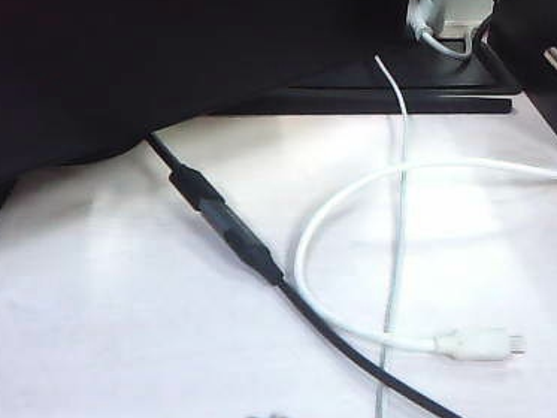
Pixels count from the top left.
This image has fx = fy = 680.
- Estimate the real-world distance between the spot at (94, 178) and the spot at (472, 99).
- Measured point to point, the spot at (94, 178) and the spot at (472, 99) are 266 mm apart.
- Work out whether the spot at (472, 99) or the spot at (178, 257) is the more distant one.
- Of the spot at (472, 99) and the spot at (178, 257), the more remote from the camera is the spot at (472, 99).
- Who's closer to the camera, the spot at (94, 178) or the spot at (436, 272)?
- Looking at the spot at (94, 178) and the spot at (436, 272), what sits nearer the lens is the spot at (436, 272).
- Determine the distance from the spot at (397, 250) to the spot at (436, 272).
- Taking depth into account, the spot at (397, 250) and the spot at (436, 272) are 25 mm apart.
